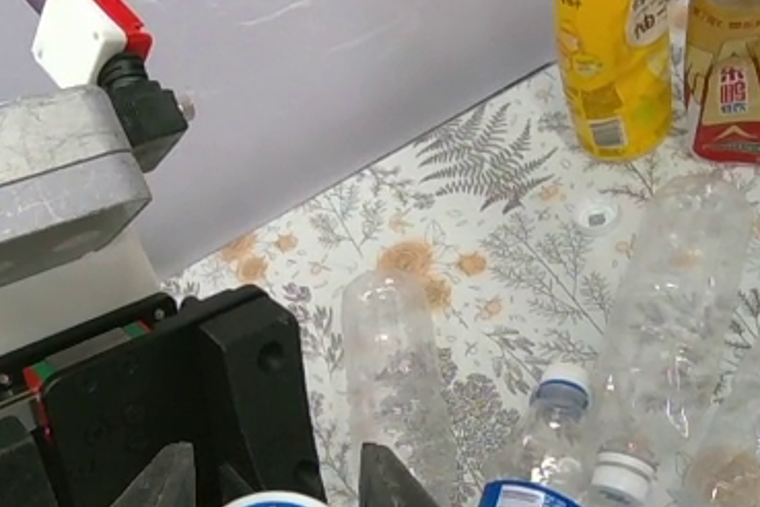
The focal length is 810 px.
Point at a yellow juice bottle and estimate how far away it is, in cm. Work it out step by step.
Location: (610, 11)
Opposite edges: (556, 11), (663, 2)
Apparent size = √((663 − 556)² + (11 − 2)²) = 107 px
Real size ≈ 7.1 cm
Distance = focal length × real size ÷ apparent size = 810 × 7.1 ÷ 107 = 53.7 cm
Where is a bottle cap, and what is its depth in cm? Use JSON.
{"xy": [561, 372], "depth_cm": 50.6}
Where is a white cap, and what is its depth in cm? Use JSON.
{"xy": [625, 475], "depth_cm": 44.3}
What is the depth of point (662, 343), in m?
0.502
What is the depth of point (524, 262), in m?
0.593
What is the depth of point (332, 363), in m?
0.622
